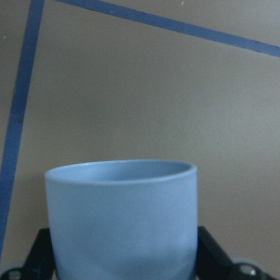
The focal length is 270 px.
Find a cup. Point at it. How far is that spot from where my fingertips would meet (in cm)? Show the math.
Where the fingertips would meet: at (121, 239), depth ≈ 16.0 cm
Cup: at (123, 216), depth ≈ 11.9 cm
Ahead = object depth - fingertip depth = 11.9 - 16.0 = -4.1 cm
Right of the fingertips ≈ -0.2 cm
Down from the fingertips ≈ -2.6 cm
Straight-line distance = √(ahead² + right² + down²) = √((-4.1)² + (-0.2)² + (-2.6)²) = 4.9 cm
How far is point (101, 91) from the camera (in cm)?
19.5
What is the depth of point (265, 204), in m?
0.214
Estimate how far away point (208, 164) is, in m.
0.205
